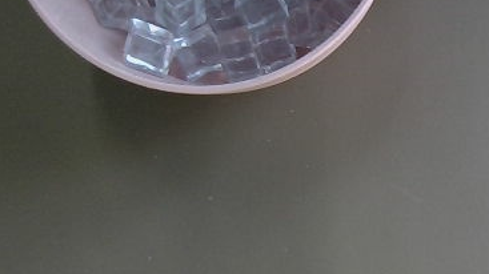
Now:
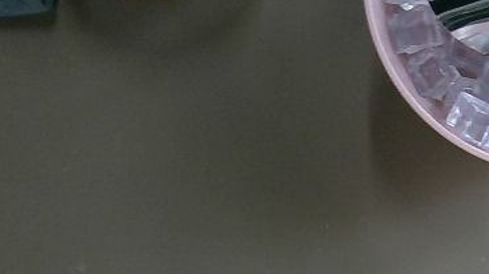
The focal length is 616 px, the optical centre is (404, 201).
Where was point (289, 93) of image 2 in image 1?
[10, 39]
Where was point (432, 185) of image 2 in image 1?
[158, 125]
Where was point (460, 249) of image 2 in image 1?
[189, 188]
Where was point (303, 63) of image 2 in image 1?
[22, 7]
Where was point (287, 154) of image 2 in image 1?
[10, 101]
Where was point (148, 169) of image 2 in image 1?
out of view
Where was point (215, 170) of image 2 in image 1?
out of view
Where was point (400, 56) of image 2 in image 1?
out of view
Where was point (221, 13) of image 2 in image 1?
out of view
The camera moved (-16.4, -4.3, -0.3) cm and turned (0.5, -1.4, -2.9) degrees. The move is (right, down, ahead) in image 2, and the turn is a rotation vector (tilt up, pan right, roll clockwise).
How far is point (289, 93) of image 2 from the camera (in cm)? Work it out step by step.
Match in image 1: (10, 39)
Lens distortion: small
Corrected for the turn = (10, 39) rotated by (-0.5, 1.4, 2.9) degrees = (40, 28)
Disparity in x = 40 - 289 = -249 px
Pixels from centre = 40 - 404 = -364 px
Depth = (focal length × move right - pixels from centre × move ahead) / disparity = (616 × (-16.4) - (-364) × (-0.3)) / (-249) = (-10102.4 - 109.2) / (-249) = -10211.6 / (-249) = 41.0 cm
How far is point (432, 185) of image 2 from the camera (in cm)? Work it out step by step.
Match in image 1: (158, 125)
Lens distortion: small
Corrected for the turn = (158, 125) rotated by (-0.5, 1.4, 2.9) degrees = (180, 119)
Disparity in x = 180 - 432 = -252 px
Pixels from centre = 180 - 404 = -224 px
Depth = (focal length × move right - pixels from centre × move ahead) / disparity = (616 × (-16.4) - (-224) × (-0.3)) / (-252) = (-10102.4 - 67.2) / (-252) = -10169.6 / (-252) = 40.4 cm
